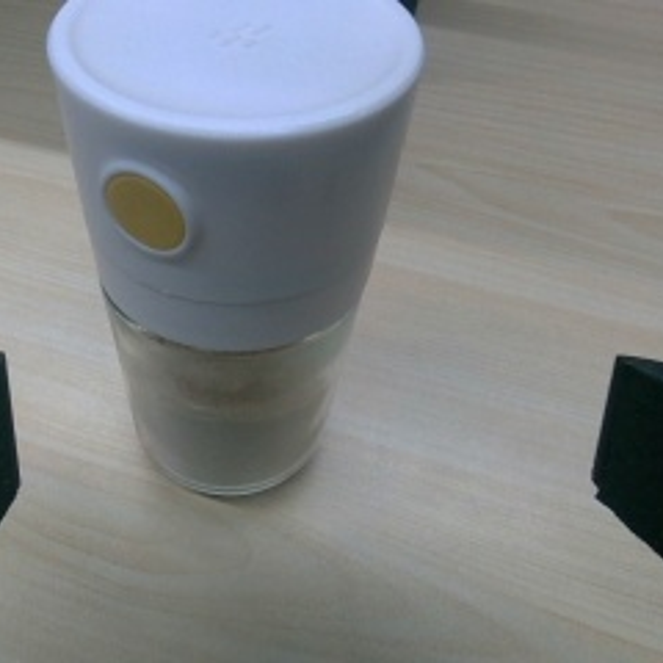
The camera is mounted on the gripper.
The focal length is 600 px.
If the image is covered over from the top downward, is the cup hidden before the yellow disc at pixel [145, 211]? yes
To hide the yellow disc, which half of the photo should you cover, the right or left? left
